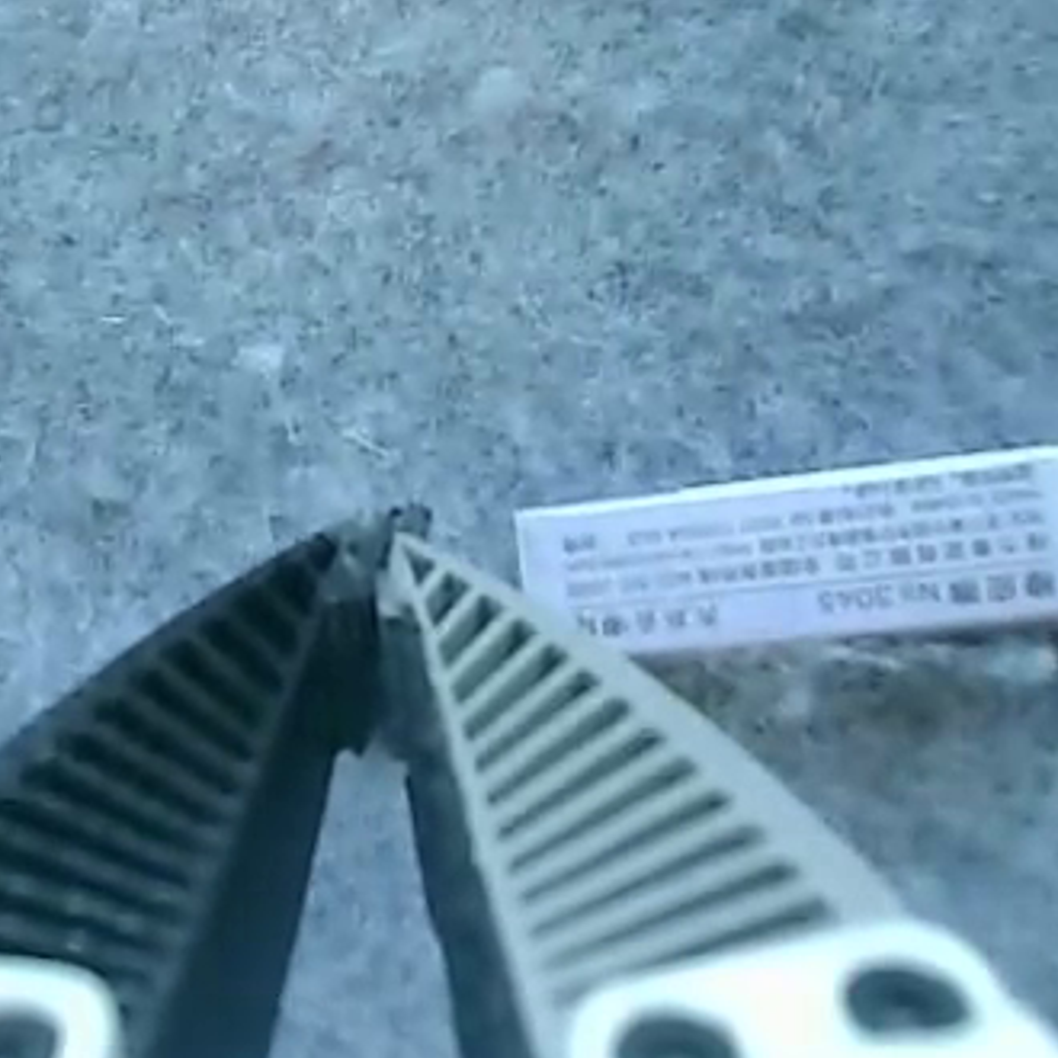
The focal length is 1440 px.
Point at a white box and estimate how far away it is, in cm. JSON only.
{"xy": [857, 546], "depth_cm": 13.5}
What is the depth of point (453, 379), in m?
0.17
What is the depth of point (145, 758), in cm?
9.8
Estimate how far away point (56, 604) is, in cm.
17.3
